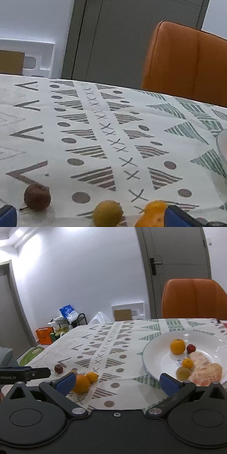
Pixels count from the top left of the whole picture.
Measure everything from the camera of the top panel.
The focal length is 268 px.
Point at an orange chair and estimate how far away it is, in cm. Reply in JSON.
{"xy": [197, 65], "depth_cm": 83.0}
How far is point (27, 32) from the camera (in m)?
1.527
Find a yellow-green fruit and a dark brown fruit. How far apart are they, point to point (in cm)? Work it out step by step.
Yellow-green fruit: pixel (107, 215), depth: about 22.7 cm
Dark brown fruit: pixel (37, 197), depth: about 22.8 cm
Offset in the image plane: about 6.3 cm
Depth offset = 22.8 - 22.7 = 0.1 cm
Total distance = sqrt(offset in the image plane^2 + depth offset^2) = sqrt(6.3^2 + 0.1^2) = 6.3 cm
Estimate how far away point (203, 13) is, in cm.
157.2
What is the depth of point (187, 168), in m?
0.334
